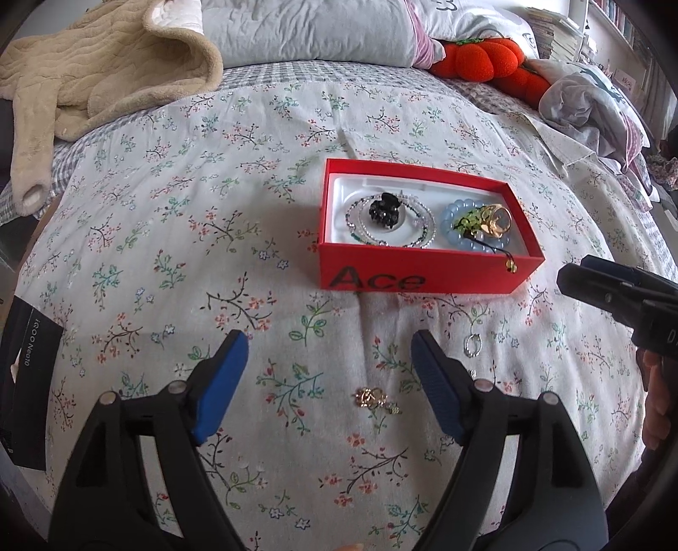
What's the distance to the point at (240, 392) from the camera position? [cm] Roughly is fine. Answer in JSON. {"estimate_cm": 16}
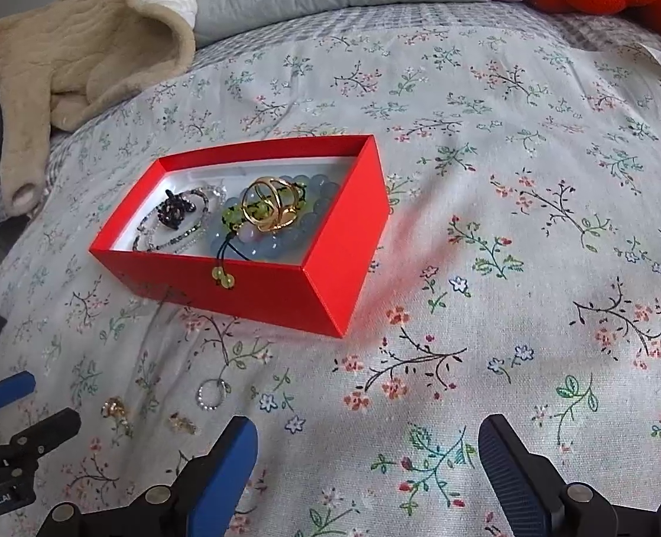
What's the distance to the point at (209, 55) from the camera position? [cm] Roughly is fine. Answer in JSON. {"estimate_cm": 55}
